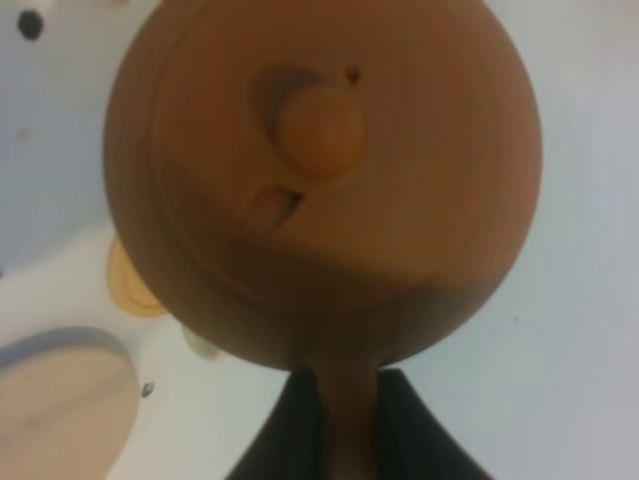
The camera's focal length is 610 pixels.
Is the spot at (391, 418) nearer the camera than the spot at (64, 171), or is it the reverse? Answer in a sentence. The spot at (391, 418) is closest.
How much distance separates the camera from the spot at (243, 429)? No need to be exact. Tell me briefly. About 41 cm.
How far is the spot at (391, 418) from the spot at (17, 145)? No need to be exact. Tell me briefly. Somewhere around 14 cm.
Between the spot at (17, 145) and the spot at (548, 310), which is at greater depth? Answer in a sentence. The more distant is the spot at (548, 310).
